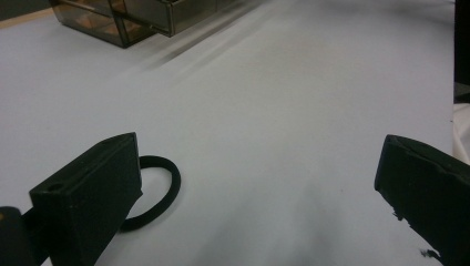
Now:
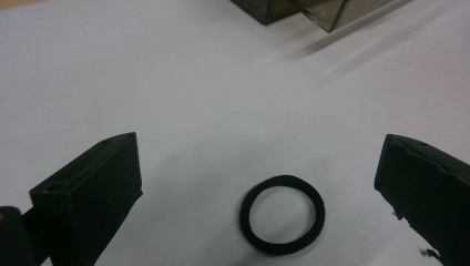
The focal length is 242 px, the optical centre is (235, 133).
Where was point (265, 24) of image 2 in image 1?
[124, 48]
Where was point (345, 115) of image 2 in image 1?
[200, 99]
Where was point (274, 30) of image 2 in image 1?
[134, 51]
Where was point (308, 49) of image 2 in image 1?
[165, 58]
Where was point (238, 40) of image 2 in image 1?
[98, 65]
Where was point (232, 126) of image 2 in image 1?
[90, 135]
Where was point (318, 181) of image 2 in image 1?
[177, 155]
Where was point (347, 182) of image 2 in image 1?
[204, 148]
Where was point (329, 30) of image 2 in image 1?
[169, 34]
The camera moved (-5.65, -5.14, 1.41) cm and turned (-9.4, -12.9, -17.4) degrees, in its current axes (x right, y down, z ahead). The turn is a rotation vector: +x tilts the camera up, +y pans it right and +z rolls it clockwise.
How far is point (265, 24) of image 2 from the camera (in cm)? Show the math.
In image 1: (124, 48)
Lens distortion: small
With the camera's turn undone = (124, 48) rotated by (9.4, 12.9, 17.4) degrees = (214, -15)
Parallax in x = 214 - 265 = -51 px
Pixels from centre = 214 - 235 = -21 px
Depth = (focal length · move right - pixels from centre · move ahead) / parallax = (242 · (-5.65) - (-21) · 1.41) / (-51) = (-1367.3 - (-29.61)) / (-51) = -1337.69 / (-51) = 26.2 cm
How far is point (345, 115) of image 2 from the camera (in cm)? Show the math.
In image 1: (200, 99)
Lens distortion: small
With the camera's turn undone = (200, 99) rotated by (9.4, 12.9, 17.4) degrees = (272, 57)
Parallax in x = 272 - 345 = -73 px
Pixels from centre = 272 - 235 = 37 px
Depth = (focal length · move right - pixels from centre · move ahead) / parallax = (242 · (-5.65) - 37 · 1.41) / (-73) = (-1367.3 - 52.17) / (-73) = -1419.47 / (-73) = 19.4 cm
